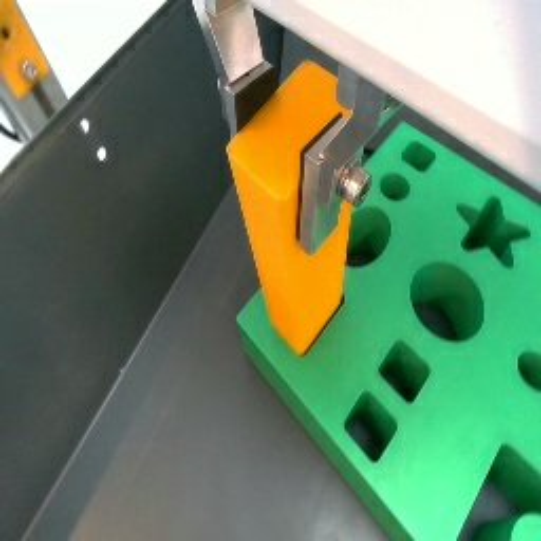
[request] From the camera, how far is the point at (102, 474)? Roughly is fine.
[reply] Depth: 11 inches.
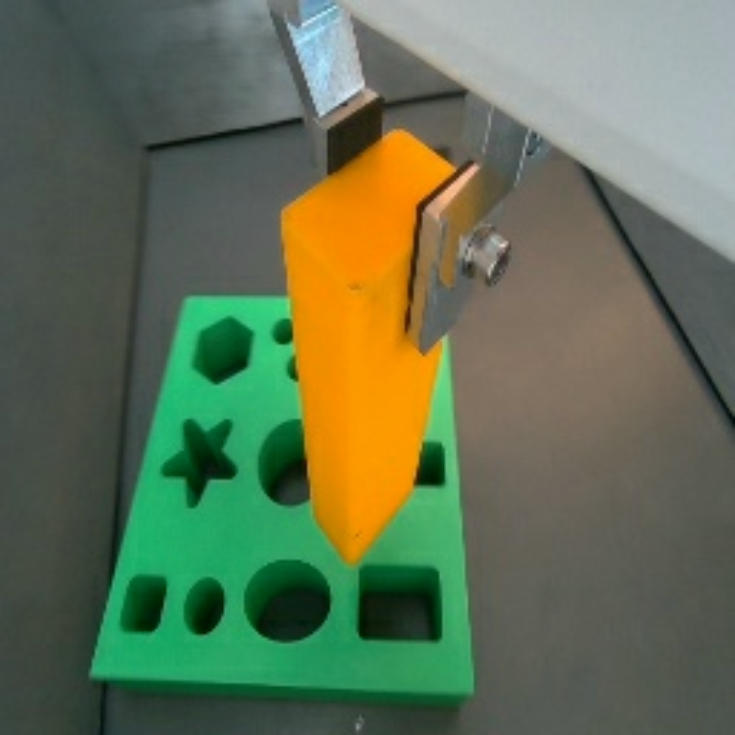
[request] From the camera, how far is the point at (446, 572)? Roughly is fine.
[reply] Depth: 11 inches.
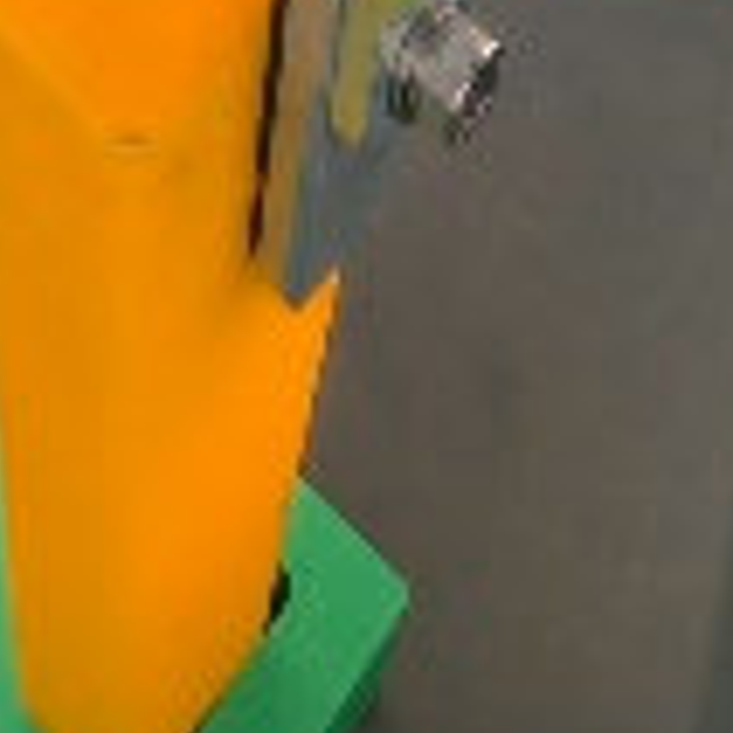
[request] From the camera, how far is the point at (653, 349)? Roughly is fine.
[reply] Depth: 14 inches.
